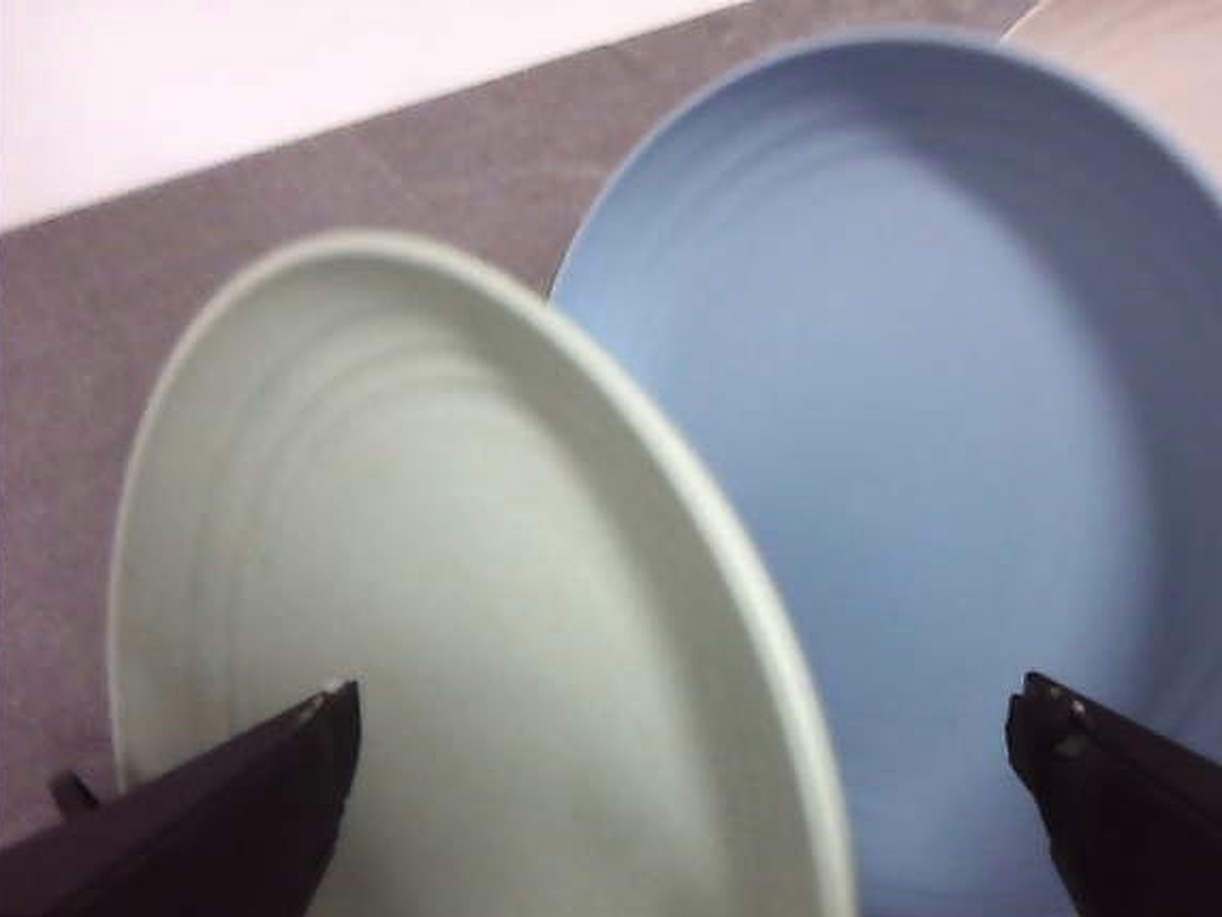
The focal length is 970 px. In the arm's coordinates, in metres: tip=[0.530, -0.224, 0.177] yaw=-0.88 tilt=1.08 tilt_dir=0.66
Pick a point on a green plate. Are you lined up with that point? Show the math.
Green plate: pixel (451, 665)
Going straight down, the gripper lands at: (684, 788)
Error right in the image ≈ -0.045 m
Error up in the image ≈ 0.036 m
Image right, in the arm's axes = (cos(yaw), sin(yaw)) = (cos(-0.88), sin(-0.88)) = (0.637, -0.771)
Image up, in the arm's axes = (-sin(yaw), cos(yaw)) = (0.771, 0.637)
Move = error right × image right + error up × image up = -0.045 × (0.637, -0.771) + 0.036 × (0.771, 0.637) = (-0.001, 0.058) m
Goal = tip + move = (0.530, -0.224) + (-0.001, 0.058) = (0.529, -0.166) m
Distance to move = √((-0.001)² + 0.058²) = 0.058 m
Lined up (within 0.02 m)? 0.058 ≥ 0.02, so no
